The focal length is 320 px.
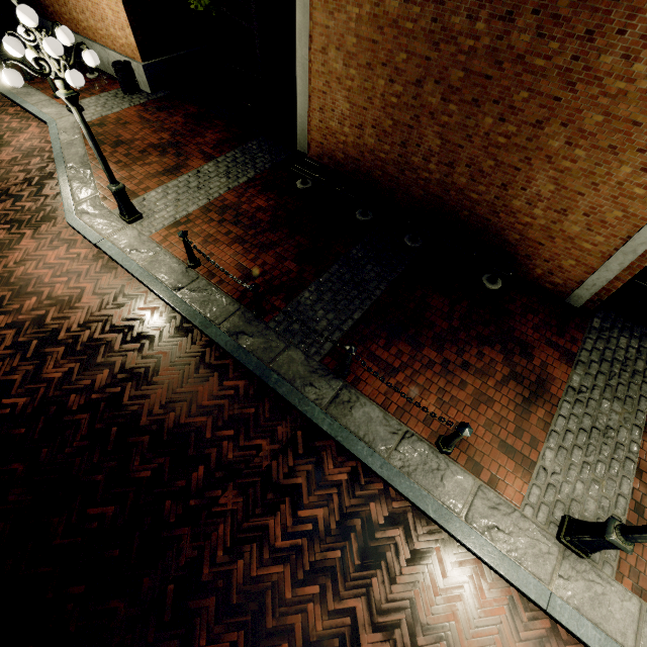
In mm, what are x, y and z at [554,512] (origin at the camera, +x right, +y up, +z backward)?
(3336, -2723, -4672)

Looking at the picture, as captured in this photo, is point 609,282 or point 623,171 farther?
point 609,282

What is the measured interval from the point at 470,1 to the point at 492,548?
8.08 metres

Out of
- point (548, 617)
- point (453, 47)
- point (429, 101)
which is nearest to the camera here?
point (548, 617)

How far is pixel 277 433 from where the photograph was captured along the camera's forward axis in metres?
5.23

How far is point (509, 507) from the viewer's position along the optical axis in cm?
467

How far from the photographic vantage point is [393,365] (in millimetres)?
5902

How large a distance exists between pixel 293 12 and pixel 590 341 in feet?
52.2

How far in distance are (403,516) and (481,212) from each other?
6127 millimetres

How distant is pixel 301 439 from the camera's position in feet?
17.0

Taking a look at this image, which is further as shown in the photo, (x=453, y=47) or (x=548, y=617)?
(x=453, y=47)

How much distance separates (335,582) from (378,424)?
7.09 ft

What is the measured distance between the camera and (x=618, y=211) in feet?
18.2

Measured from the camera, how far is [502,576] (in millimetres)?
4238

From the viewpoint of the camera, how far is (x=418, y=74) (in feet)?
20.0

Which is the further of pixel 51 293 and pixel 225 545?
pixel 51 293

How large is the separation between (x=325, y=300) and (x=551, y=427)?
4533mm

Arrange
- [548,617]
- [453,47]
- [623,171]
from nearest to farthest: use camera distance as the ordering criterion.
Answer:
[548,617]
[623,171]
[453,47]

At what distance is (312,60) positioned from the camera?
7.21 meters

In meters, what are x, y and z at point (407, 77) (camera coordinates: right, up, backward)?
(1.63, 4.76, -6.25)

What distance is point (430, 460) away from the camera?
498cm

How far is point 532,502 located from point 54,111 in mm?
16088

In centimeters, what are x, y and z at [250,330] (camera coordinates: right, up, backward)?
(-139, -12, -614)
